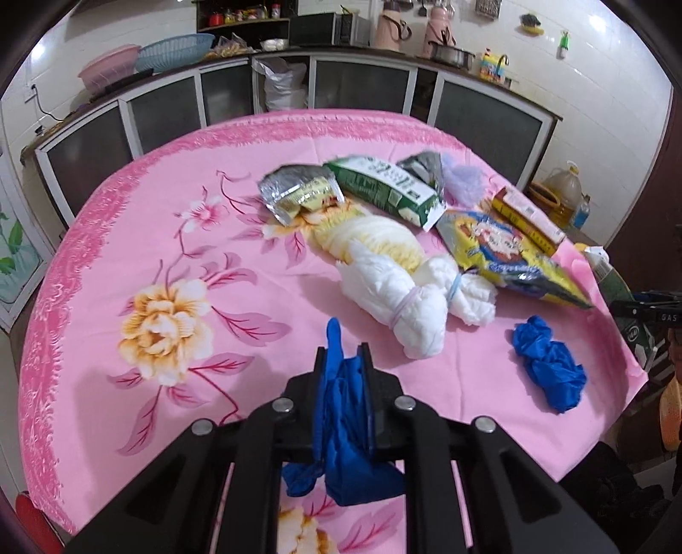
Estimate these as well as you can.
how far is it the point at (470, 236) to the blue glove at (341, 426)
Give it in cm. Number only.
25.4
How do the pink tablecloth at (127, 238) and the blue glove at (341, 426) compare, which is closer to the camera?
blue glove
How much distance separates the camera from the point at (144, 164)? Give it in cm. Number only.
34.5
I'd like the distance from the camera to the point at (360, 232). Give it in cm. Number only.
21.3
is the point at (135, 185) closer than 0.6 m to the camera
yes
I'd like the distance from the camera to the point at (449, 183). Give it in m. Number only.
0.317
